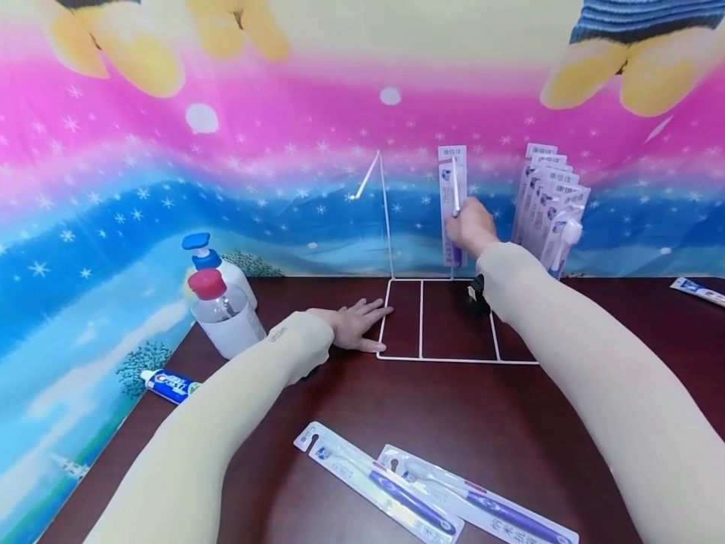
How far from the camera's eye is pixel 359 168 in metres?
0.594

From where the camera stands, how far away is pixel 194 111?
1.578 feet

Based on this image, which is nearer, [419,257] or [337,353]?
[337,353]

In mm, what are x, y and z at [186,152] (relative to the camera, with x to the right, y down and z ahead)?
(-246, -186, 529)

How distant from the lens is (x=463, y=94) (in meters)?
0.452

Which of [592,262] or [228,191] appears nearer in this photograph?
[228,191]

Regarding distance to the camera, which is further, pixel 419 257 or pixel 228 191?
pixel 419 257

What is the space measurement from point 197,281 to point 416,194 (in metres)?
0.370

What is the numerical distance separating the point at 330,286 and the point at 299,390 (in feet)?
1.281

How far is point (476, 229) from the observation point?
45.5cm

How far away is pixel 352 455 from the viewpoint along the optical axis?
0.454m

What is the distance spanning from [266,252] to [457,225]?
38.3 centimetres

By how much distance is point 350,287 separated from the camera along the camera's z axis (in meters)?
0.893

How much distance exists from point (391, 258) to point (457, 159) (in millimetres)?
255

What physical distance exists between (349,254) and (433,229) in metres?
0.165

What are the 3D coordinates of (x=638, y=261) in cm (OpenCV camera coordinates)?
(50.5, -2.1, 62.2)

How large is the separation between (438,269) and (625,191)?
0.345 meters

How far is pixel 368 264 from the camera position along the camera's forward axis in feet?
2.341

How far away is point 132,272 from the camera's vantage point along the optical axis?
22.44 inches

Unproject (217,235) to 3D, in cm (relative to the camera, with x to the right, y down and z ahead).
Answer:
(-26.8, -7.5, 69.7)

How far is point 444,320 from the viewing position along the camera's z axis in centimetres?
62.6
